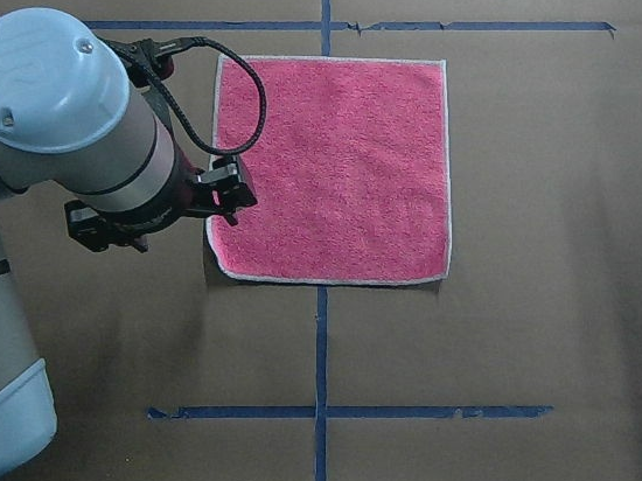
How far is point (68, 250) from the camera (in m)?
0.808
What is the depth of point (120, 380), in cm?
76.3
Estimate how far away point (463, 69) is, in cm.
88.3
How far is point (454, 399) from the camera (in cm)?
76.0
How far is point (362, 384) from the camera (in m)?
0.762
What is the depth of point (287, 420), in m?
0.755
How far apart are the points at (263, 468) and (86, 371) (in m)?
0.187
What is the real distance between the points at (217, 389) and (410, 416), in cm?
18.1
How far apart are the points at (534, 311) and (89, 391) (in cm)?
42.8
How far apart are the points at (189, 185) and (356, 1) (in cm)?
37.8
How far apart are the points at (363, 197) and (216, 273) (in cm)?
16.4
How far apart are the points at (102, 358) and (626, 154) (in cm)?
56.1
